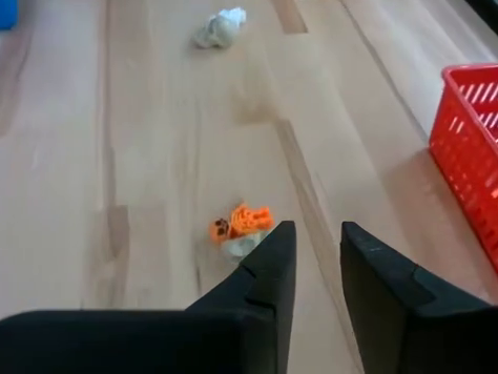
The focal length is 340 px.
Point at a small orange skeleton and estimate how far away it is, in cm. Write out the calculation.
Position in the image: (250, 221)
Opposite edges: (209, 229), (269, 212)
Size in the image = sqrt((269 - 209)**2 + (229 - 212)**2) = 62 px
Physical size ~ 3.4 cm
Depth = focal length * physical size / size in the image = 340 * 3.4 / 62 = 18.6 cm
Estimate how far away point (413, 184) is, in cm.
22.2
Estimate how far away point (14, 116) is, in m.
0.219
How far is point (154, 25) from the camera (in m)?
0.285
